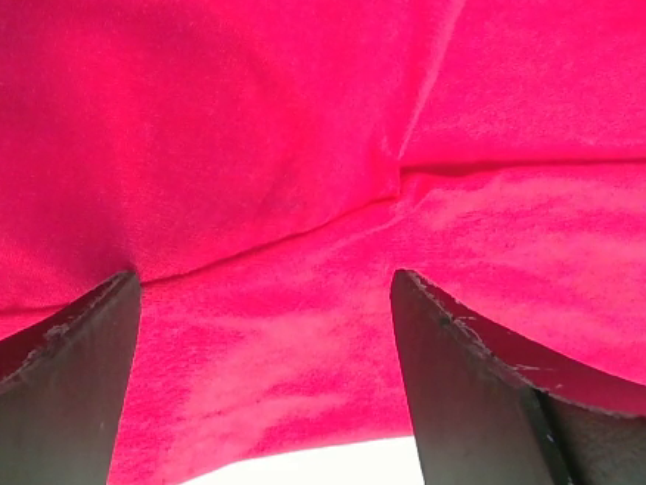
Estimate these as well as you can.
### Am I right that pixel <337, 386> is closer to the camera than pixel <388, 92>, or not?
No.

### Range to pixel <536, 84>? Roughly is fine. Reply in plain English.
It's 186 mm away.

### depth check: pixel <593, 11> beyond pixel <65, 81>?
Yes.

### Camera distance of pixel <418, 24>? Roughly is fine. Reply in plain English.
Pixel <418, 24> sits about 158 mm away.

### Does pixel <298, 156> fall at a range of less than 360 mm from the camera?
Yes.

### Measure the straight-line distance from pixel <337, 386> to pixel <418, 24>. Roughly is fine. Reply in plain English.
Looks like 121 mm.

